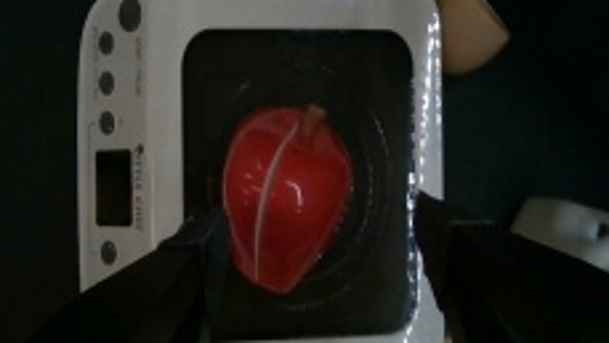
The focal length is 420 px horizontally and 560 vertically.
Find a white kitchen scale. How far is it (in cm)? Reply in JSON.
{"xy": [147, 152], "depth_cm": 19.2}
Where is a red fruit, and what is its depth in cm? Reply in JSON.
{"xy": [285, 192], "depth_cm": 16.7}
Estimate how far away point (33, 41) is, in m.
0.222
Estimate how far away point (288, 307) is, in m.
0.198
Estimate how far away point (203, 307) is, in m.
0.120
